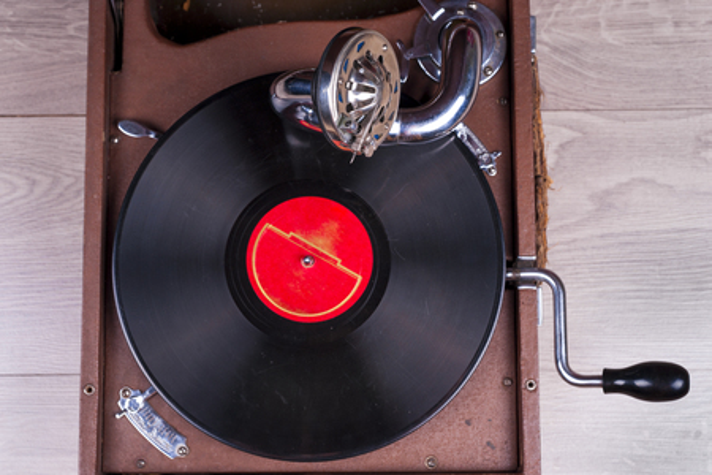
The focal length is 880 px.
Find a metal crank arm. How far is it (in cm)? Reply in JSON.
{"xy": [609, 379], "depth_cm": 55.8}
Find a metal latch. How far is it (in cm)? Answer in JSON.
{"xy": [151, 423], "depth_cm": 58.1}
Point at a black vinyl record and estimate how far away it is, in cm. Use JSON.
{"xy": [348, 334], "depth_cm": 57.2}
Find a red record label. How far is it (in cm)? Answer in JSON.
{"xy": [309, 258], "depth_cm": 57.9}
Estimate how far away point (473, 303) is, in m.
0.567
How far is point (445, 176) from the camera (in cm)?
57.6
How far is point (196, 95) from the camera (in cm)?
59.6
